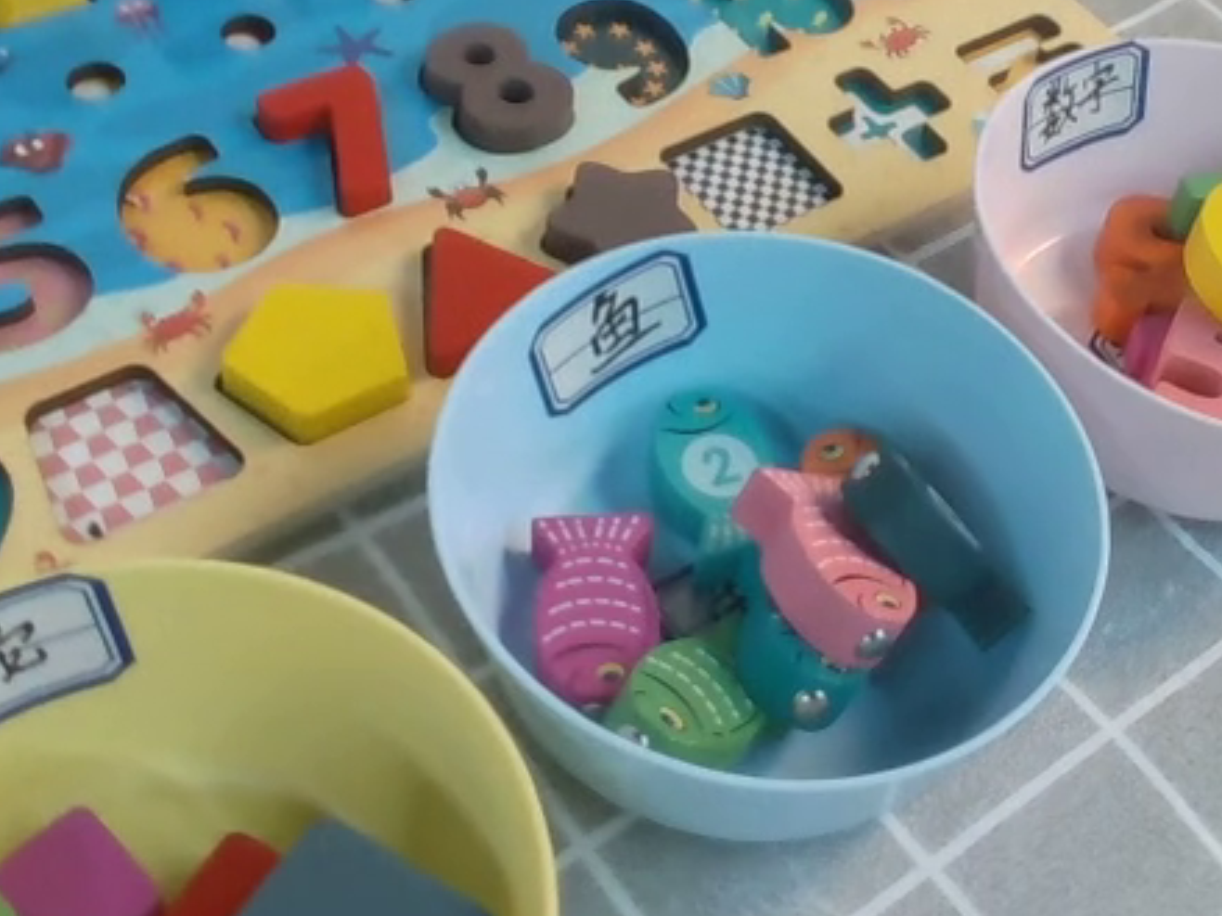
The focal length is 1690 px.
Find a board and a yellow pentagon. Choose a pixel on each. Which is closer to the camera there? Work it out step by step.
Board: at (778, 20), depth ~ 44.2 cm
Yellow pentagon: at (315, 366), depth ~ 33.4 cm
Depths: 33.4 < 44.2
Answer: yellow pentagon
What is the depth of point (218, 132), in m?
0.38
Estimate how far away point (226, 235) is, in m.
0.36
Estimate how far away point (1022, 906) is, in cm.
29.3
